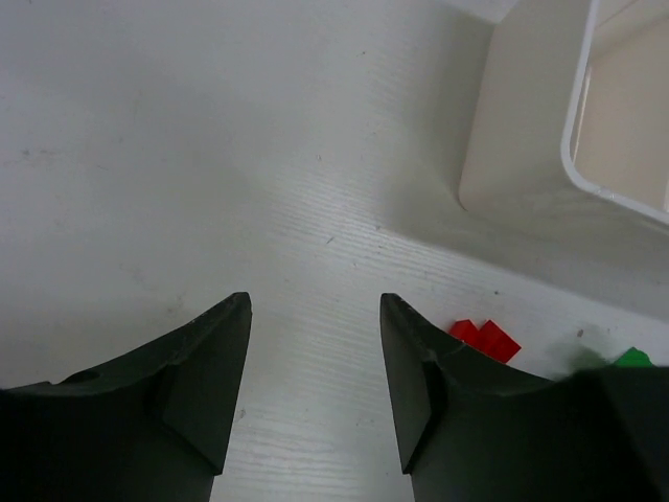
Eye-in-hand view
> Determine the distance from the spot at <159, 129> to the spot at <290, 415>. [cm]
about 15.9cm
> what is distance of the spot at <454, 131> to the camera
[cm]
about 24.7cm
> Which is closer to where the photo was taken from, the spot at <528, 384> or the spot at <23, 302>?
the spot at <528, 384>
